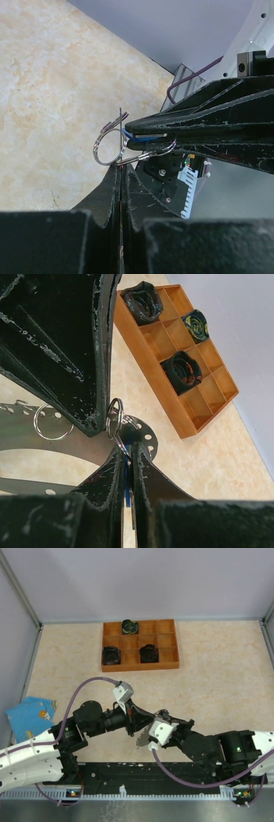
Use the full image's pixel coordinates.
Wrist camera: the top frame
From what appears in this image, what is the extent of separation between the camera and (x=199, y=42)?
678mm

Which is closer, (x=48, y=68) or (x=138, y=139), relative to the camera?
(x=138, y=139)

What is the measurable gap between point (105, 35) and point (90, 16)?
3.21 inches

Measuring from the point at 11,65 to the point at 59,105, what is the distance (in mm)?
120

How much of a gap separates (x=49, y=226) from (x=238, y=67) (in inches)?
6.92

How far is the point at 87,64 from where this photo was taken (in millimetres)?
559

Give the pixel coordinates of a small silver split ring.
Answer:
(107,147)

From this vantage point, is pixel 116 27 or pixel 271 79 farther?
pixel 116 27

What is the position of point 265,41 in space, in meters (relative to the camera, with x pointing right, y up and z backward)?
(0.199, 0.149, -0.393)

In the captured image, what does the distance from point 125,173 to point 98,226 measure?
8.4 cm

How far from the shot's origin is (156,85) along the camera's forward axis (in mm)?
642

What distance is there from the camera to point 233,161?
13.4 centimetres

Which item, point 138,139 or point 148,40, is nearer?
point 138,139

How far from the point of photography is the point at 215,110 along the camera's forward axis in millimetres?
132

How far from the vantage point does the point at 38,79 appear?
468 mm

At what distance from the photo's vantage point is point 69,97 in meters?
0.483

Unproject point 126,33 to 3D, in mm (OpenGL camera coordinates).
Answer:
(-32, 300, -716)

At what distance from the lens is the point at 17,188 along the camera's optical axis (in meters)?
0.348
